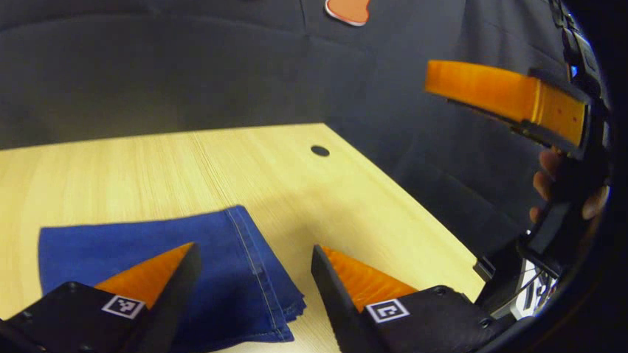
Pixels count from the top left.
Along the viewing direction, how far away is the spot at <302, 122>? Depth: 80 cm.
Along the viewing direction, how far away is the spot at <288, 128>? Close to 75 cm.
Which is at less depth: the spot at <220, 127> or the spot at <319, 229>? Looks like the spot at <319, 229>.
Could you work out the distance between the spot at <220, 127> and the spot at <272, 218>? It's about 36 cm.
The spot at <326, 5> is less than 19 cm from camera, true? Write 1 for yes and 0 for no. 0
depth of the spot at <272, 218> It's roughly 44 cm from the lens.
